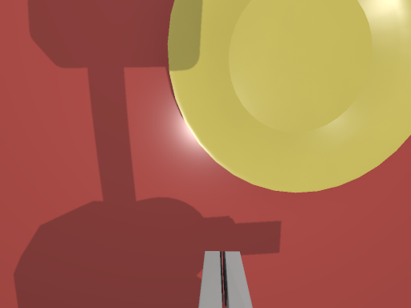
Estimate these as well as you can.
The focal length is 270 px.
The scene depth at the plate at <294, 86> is 0.166 m.
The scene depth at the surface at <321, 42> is 0.162 m.
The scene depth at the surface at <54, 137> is 0.162 m.
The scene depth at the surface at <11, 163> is 0.163 m.
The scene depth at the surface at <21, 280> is 0.182 m.
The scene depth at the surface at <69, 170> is 0.168 m.
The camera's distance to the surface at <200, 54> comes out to 0.148 m.
